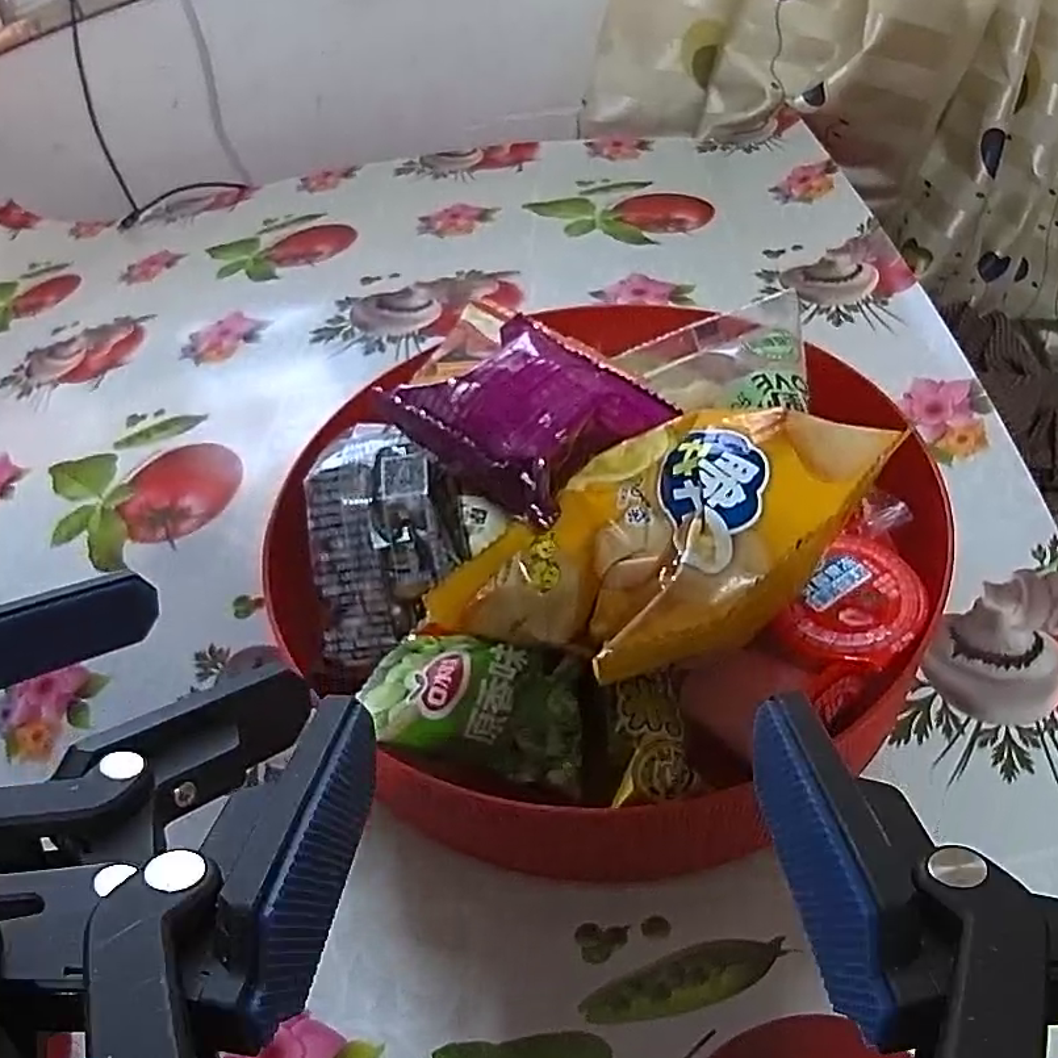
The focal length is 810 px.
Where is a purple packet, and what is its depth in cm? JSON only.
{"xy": [523, 422], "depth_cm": 20.9}
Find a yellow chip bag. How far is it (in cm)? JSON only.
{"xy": [694, 527], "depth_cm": 18.5}
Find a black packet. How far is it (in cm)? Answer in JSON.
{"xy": [366, 553], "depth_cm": 23.5}
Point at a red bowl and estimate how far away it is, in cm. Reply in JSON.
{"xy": [563, 843], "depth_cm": 18.4}
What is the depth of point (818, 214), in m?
0.474
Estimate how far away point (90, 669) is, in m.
0.276
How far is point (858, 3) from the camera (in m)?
0.550
